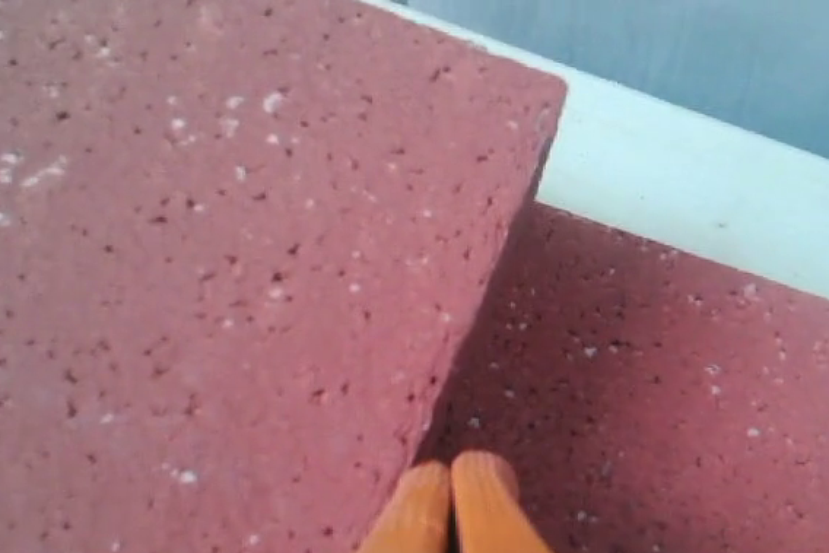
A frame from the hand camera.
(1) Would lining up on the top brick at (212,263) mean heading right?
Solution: No
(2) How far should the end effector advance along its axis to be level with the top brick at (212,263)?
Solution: Looking down the gripper's axis, the fingertips are behind the top brick at (212,263) by 19 millimeters.
